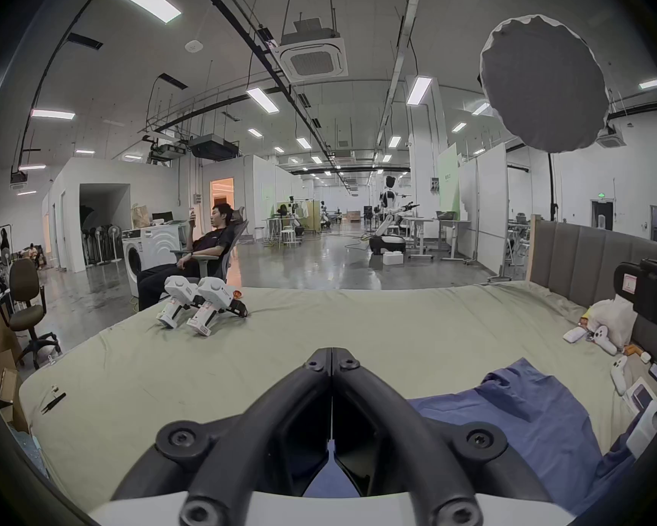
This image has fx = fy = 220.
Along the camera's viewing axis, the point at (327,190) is 22.9 feet out.
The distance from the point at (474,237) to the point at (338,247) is 10.0 feet.
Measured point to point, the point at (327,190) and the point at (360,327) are 22.5 feet apart.
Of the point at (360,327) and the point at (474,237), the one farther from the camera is the point at (474,237).
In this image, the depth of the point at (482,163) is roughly 8.2 feet.
